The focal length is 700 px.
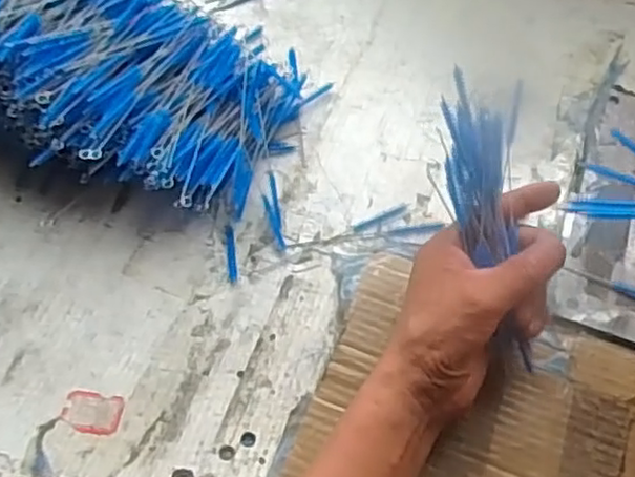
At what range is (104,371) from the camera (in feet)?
1.58

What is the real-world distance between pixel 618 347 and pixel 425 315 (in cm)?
16.1

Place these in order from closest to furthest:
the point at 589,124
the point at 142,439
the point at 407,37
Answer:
the point at 142,439
the point at 589,124
the point at 407,37

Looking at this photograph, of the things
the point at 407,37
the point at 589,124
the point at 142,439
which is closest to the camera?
the point at 142,439

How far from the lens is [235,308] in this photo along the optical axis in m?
0.50

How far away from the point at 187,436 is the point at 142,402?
0.122ft

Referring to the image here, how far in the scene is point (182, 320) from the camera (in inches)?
19.56

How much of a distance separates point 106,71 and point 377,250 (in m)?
0.23

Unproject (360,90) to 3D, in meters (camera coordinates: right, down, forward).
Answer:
(0.038, -0.130, 0.597)

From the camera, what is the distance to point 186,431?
1.517 feet

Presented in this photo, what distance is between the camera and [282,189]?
21.56 inches

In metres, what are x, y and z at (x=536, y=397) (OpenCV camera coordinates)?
(0.146, 0.104, 0.464)

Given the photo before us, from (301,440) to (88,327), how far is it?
0.16m

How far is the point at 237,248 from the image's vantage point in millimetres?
522

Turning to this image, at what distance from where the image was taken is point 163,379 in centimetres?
47.8

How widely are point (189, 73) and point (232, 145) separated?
6.5 centimetres

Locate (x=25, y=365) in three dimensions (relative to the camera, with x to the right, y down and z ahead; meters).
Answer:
(-0.187, 0.079, 0.484)

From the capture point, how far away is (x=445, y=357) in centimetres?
40.1

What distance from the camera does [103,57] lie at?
1.684ft

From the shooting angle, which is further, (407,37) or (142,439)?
(407,37)

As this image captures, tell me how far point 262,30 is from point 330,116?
119mm

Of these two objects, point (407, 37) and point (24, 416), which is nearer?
point (24, 416)

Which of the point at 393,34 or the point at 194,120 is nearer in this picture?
the point at 194,120
